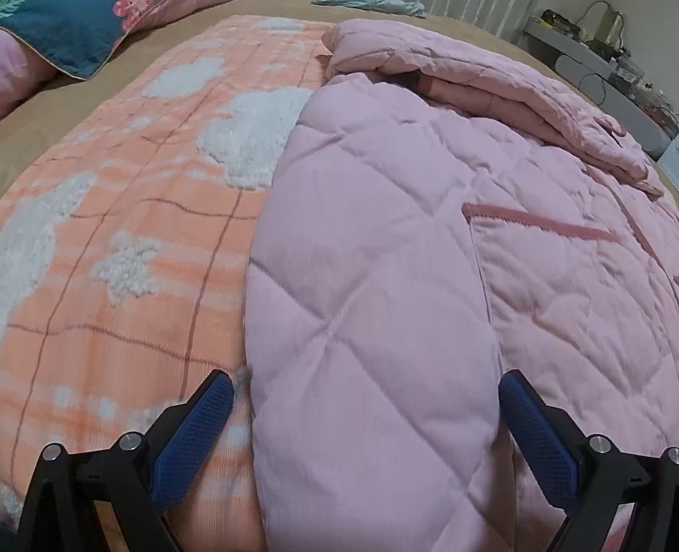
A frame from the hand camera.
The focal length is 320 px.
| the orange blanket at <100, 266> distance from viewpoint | 115 millimetres |
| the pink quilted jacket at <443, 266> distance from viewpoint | 116 millimetres |
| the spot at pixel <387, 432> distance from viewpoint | 78 millimetres |
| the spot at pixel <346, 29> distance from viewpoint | 287 millimetres |
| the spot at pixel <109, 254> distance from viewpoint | 121 millimetres |
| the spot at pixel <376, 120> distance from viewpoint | 184 millimetres |
